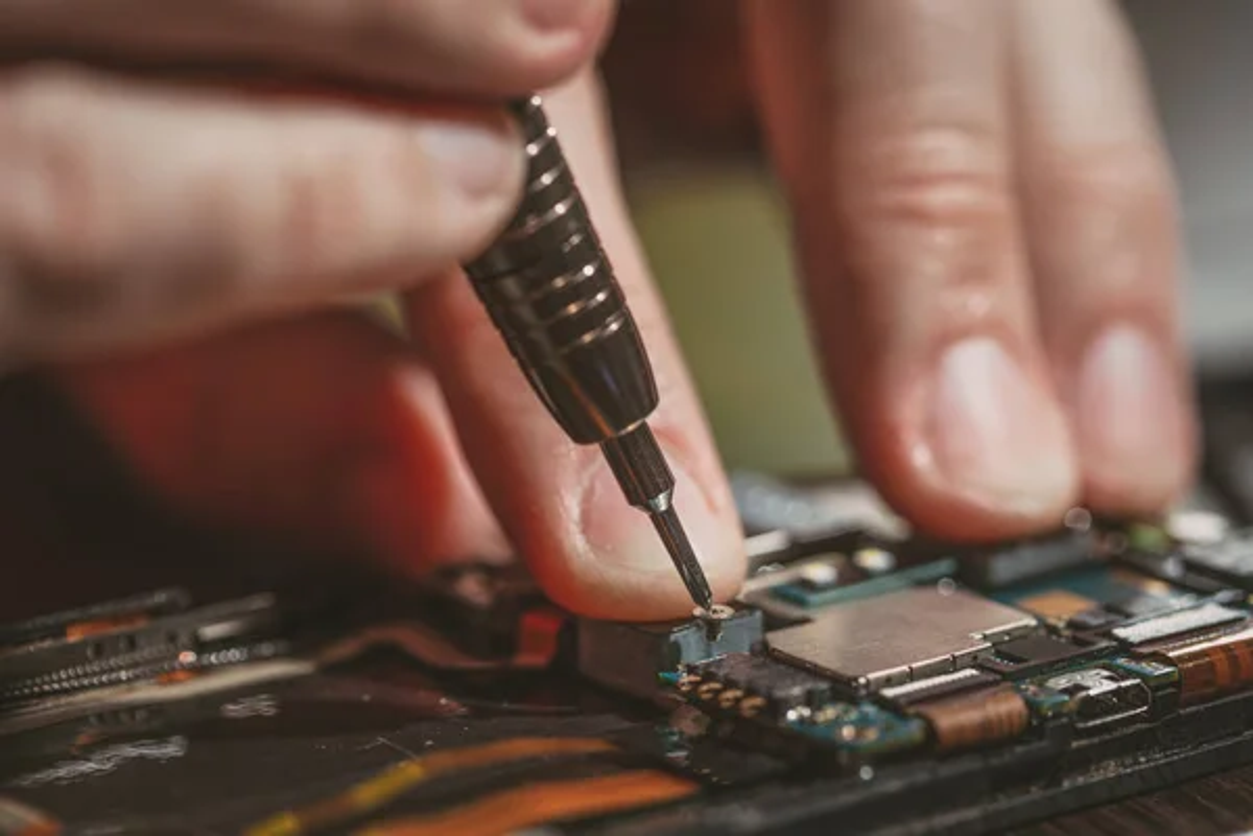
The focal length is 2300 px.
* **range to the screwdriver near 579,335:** 17.2 cm
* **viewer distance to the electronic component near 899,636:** 17.9 cm
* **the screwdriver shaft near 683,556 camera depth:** 18.4 cm
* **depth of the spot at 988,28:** 24.2 cm
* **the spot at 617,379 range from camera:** 17.4 cm
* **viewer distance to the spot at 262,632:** 20.0 cm
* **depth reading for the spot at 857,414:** 23.5 cm
